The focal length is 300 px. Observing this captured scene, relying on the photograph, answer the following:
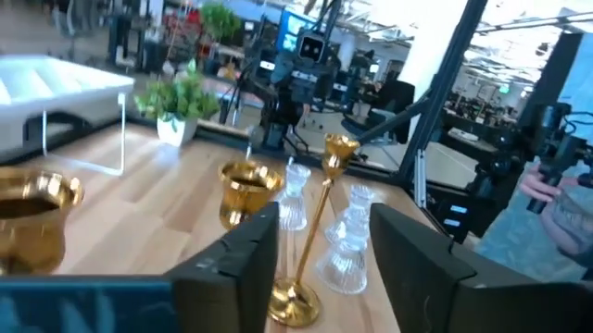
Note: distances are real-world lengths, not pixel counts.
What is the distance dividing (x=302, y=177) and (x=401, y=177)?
436 millimetres

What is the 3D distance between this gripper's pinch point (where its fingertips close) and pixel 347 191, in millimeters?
577

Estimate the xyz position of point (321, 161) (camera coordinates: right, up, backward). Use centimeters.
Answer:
(5.9, 1.9, -78.2)

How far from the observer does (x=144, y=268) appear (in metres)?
0.333

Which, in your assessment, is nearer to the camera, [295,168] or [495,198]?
[295,168]

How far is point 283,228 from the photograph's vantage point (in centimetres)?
47.4

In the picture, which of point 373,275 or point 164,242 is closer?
point 164,242

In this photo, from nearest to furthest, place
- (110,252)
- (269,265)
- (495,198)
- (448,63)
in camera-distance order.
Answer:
(269,265) < (110,252) < (448,63) < (495,198)

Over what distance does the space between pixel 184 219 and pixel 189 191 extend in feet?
0.274

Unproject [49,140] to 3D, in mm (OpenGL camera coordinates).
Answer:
(-432, 50, -515)

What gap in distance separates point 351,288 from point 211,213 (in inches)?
9.22

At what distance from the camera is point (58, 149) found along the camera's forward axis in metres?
0.525

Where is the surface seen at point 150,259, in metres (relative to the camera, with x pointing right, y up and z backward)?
(-0.172, -0.106, -0.346)

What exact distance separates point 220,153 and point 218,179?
14.2 centimetres

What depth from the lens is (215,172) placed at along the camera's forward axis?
59.9 centimetres

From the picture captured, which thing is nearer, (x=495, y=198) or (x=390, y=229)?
(x=390, y=229)

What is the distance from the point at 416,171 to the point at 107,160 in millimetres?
688

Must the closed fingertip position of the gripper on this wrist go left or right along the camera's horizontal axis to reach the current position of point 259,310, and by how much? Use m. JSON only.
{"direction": "left", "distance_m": 0.020}

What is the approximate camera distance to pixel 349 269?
1.302 feet

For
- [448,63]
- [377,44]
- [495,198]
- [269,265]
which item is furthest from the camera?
[377,44]

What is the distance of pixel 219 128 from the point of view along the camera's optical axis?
0.806 m

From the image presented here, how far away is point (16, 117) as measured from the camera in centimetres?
27.5

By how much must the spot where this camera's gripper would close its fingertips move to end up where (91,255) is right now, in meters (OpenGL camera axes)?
(-0.241, -0.078, -0.221)

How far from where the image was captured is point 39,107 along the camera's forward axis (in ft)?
0.959

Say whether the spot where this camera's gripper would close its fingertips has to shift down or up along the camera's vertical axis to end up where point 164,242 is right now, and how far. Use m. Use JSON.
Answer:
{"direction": "down", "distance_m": 0.075}

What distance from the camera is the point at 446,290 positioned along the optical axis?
6.2 centimetres
